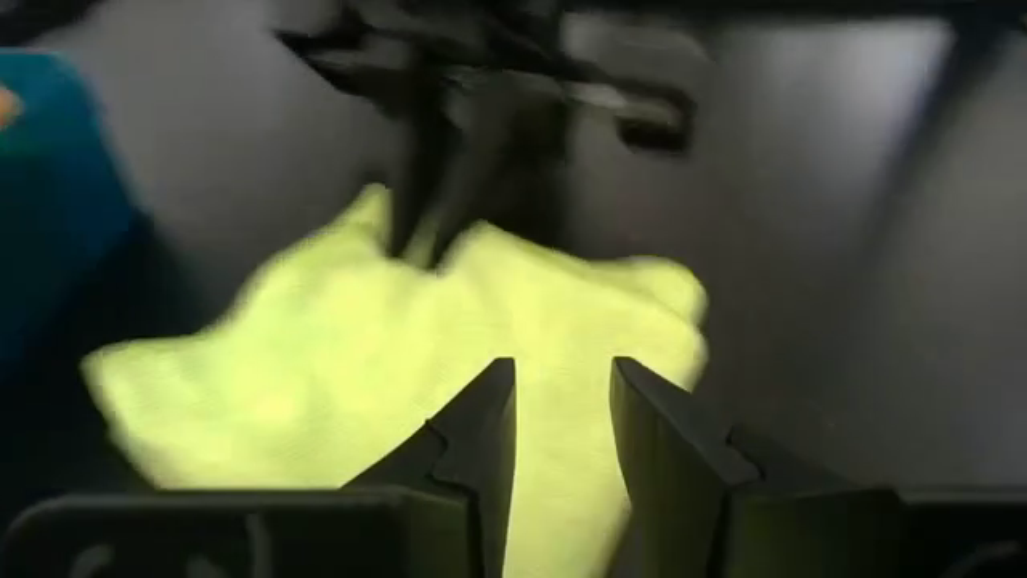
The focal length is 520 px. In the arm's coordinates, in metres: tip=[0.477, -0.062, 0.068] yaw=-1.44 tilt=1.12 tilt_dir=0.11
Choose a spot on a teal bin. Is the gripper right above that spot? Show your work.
Teal bin: pixel (66, 207)
Going straight down, the gripper lands at: (546, 502)
Offset right in the picture: about -0.194 m
Offset up in the picture: about 0.108 m
Picture right, in the arm's axes = (cos(yaw), sin(yaw)) = (cos(-1.44), sin(-1.44)) = (0.130, -0.991)
Picture up, in the arm's axes = (-sin(yaw), cos(yaw)) = (0.991, 0.130)
Move = offset right * picture right + offset up * picture up = -0.194 * (0.130, -0.991) + 0.108 * (0.991, 0.130) = (0.082, 0.206) m
Goal = tip + move = (0.477, -0.062) + (0.082, 0.206) = (0.559, 0.144) m
Length of the move = sqrt(0.082^2 + 0.206^2) = 0.222 m
Lined up (within 0.02 m)? 0.222 >= 0.02, so no
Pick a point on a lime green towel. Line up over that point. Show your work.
Lime green towel: pixel (268, 402)
Going straight down, the gripper lands at: (546, 502)
Offset right in the picture: about -0.091 m
Offset up in the picture: about 0.030 m
Picture right, in the arm's axes = (cos(yaw), sin(yaw)) = (cos(-1.44), sin(-1.44)) = (0.130, -0.991)
Picture up, in the arm's axes = (-sin(yaw), cos(yaw)) = (0.991, 0.130)
Move = offset right * picture right + offset up * picture up = -0.091 * (0.130, -0.991) + 0.030 * (0.991, 0.130) = (0.018, 0.094) m
Goal = tip + move = (0.477, -0.062) + (0.018, 0.094) = (0.495, 0.032) m
Length of the move = sqrt(0.018^2 + 0.094^2) = 0.096 m
Already lined up (within 0.02 m)? 0.096 >= 0.02, so no
